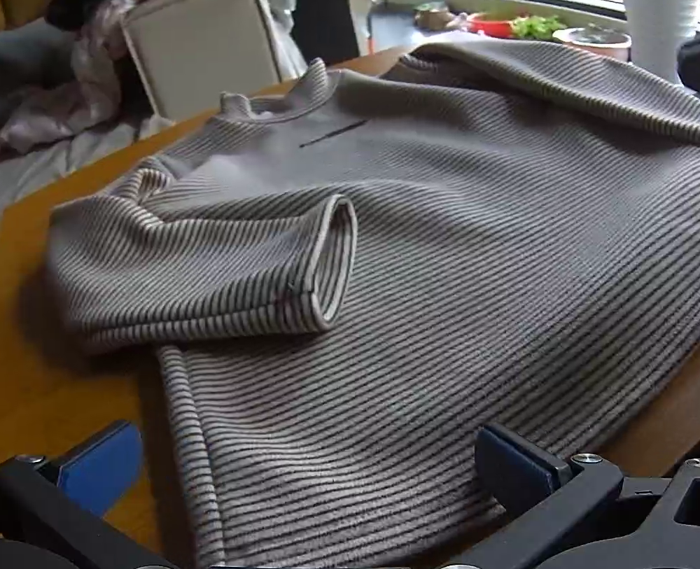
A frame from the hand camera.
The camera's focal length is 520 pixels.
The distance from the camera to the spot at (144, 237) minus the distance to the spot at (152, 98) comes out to -54.6 centimetres.
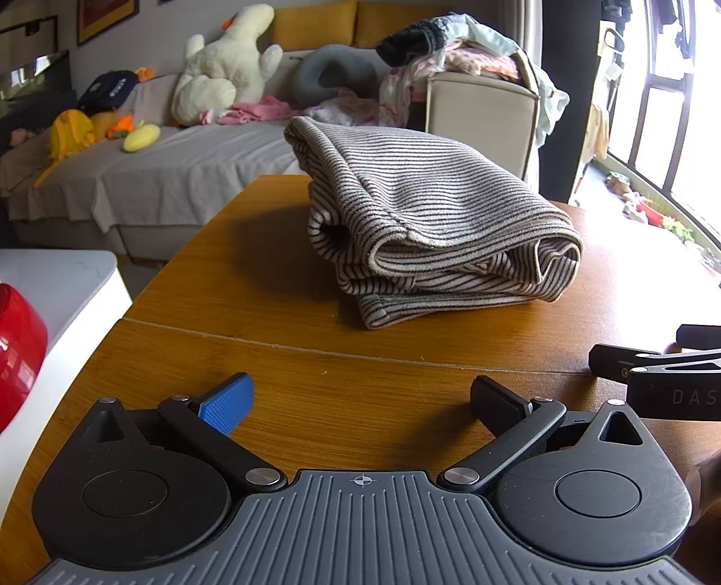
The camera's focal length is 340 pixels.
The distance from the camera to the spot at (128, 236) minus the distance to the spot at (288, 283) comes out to 78.6 centimetres.
